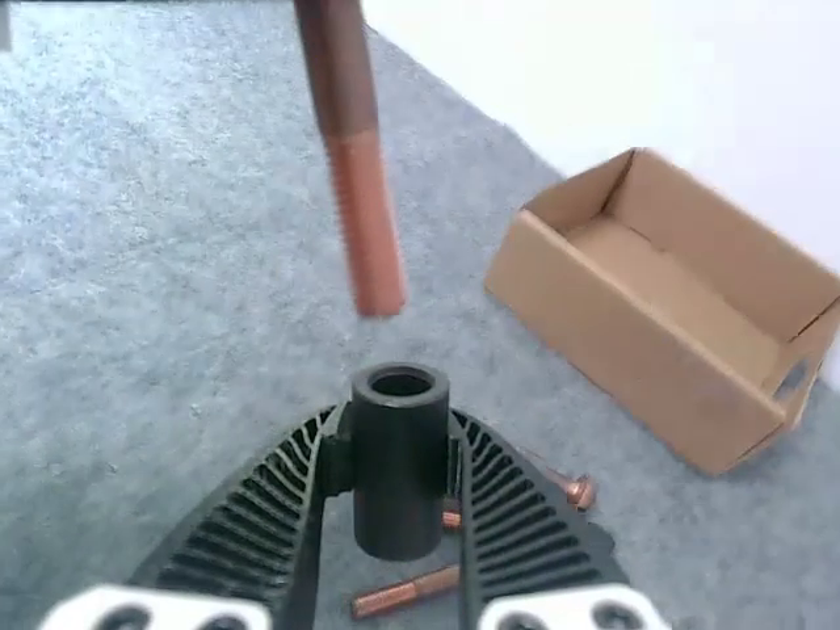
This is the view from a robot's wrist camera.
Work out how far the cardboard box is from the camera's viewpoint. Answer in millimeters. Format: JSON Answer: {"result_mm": 348}
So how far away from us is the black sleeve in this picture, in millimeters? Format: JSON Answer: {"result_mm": 116}
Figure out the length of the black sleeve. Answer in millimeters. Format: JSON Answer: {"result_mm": 42}
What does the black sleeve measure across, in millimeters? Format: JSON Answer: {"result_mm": 20}
